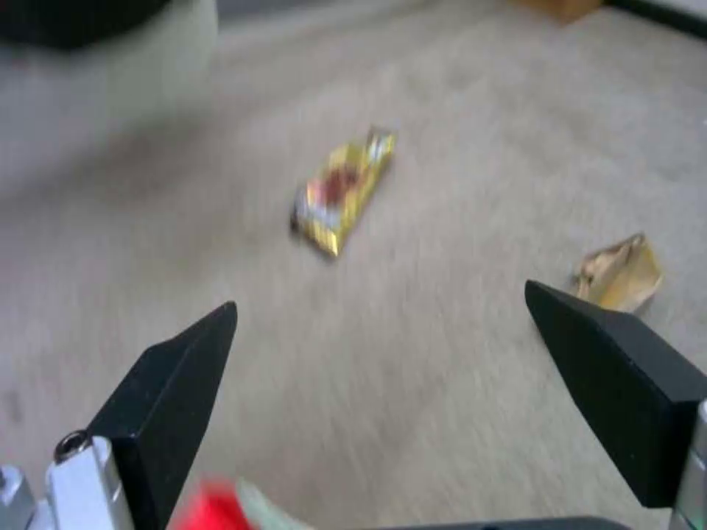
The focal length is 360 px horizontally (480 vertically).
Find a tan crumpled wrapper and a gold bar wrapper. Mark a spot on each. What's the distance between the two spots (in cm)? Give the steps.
Tan crumpled wrapper: pixel (620, 274), depth ≈ 40.0 cm
Gold bar wrapper: pixel (342, 189), depth ≈ 48.1 cm
Gap in the image plane ≈ 32.2 cm
Depth gap = 48.1 - 40.0 = 8.1 cm
Straight-line distance = √(gap in the image plane² + depth gap²) = √(32.2² + 8.1²) = 33.2 cm
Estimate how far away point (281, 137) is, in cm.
57.0
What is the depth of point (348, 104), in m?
0.65
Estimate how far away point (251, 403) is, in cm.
31.7
